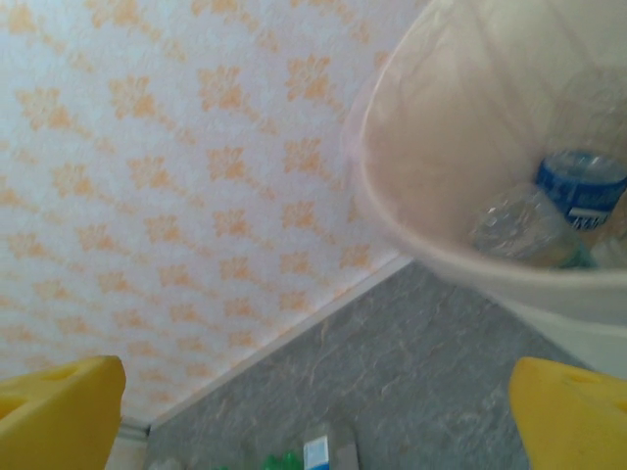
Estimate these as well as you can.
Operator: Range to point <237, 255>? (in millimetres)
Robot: Looks like 576 mm.
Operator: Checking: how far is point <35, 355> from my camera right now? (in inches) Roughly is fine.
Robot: The depth is 27 in.
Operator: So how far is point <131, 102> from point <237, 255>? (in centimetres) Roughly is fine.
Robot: roughly 25 cm
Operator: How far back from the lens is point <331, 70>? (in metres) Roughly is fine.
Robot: Maybe 0.41 m.
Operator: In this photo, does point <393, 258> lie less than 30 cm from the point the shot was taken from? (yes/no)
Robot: No.
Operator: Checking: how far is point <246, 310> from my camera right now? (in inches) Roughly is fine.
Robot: Depth: 26 in.
